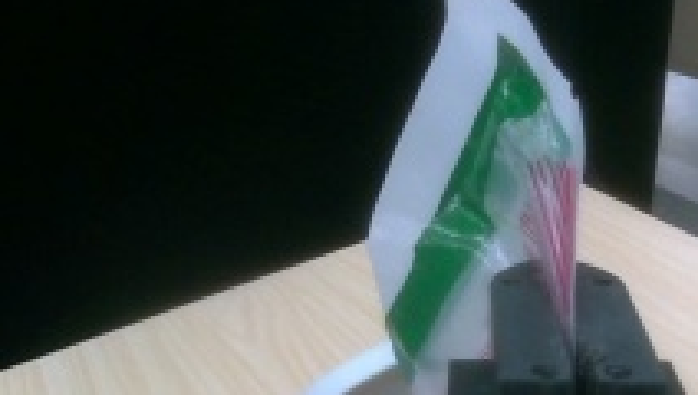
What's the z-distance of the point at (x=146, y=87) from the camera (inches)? 30.2 inches.
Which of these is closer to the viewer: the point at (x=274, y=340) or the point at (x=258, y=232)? The point at (x=274, y=340).
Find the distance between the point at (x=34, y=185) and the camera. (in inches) 29.6 inches.
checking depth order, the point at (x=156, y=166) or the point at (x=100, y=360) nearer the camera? The point at (x=100, y=360).
